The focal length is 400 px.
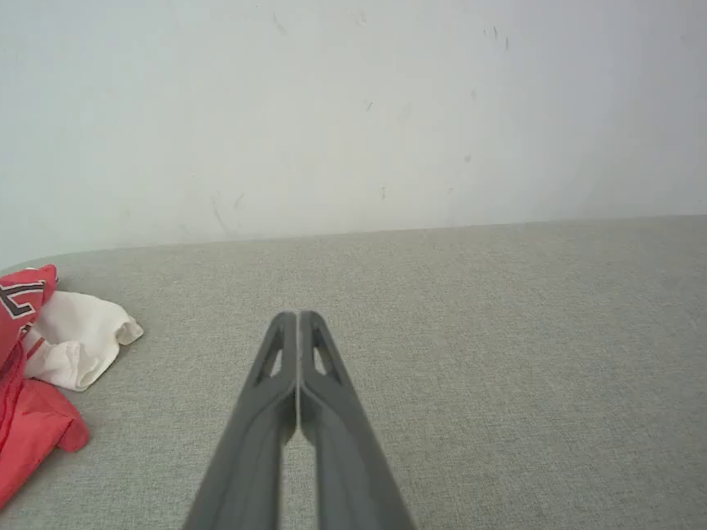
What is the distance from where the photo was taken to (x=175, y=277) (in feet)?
1.319

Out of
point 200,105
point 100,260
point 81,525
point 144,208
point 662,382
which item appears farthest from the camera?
point 144,208

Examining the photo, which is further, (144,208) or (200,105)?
(144,208)

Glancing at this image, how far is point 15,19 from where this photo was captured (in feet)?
1.492

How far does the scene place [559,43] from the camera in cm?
56.8

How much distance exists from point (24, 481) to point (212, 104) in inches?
19.07

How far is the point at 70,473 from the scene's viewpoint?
219 mm

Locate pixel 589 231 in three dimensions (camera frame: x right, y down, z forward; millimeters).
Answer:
(275, -38, 494)

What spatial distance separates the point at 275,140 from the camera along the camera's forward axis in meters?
0.580

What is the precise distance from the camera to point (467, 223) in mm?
695

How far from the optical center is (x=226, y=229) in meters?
0.643

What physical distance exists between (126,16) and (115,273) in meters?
0.320

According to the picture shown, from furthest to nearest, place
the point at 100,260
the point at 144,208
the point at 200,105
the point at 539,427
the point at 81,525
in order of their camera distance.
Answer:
the point at 144,208 > the point at 200,105 > the point at 100,260 > the point at 539,427 > the point at 81,525

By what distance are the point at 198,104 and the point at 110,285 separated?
28.4 centimetres

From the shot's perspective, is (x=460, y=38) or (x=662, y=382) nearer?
(x=662, y=382)

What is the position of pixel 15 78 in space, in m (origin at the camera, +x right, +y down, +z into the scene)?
(-0.443, -0.248, 0.486)

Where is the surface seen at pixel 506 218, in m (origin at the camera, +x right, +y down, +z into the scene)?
(0.254, -0.076, 0.699)

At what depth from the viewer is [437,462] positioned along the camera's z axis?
0.234 m

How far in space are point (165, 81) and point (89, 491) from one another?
49.7cm

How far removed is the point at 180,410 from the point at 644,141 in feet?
2.481

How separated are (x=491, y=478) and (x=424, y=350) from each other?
101mm

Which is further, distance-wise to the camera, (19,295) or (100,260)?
(100,260)

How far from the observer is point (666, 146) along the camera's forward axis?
2.199 ft
